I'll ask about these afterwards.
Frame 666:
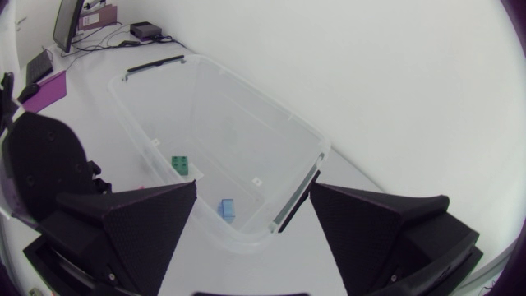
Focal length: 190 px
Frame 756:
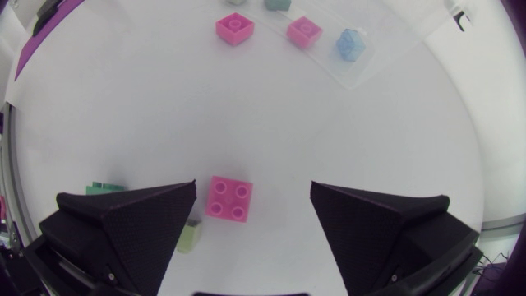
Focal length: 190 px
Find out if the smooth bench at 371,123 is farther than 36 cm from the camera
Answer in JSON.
{"estimate": false}

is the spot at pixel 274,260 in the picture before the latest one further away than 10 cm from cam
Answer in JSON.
{"estimate": true}

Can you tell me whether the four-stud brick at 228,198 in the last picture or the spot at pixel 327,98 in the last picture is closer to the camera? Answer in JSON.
{"estimate": "four-stud brick at 228,198 in the last picture"}

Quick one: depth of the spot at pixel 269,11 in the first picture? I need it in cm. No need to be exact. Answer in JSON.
{"estimate_cm": 46}

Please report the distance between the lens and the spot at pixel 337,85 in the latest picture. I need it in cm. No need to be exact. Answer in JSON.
{"estimate_cm": 20}

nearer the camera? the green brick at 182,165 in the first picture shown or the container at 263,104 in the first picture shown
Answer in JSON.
{"estimate": "container"}

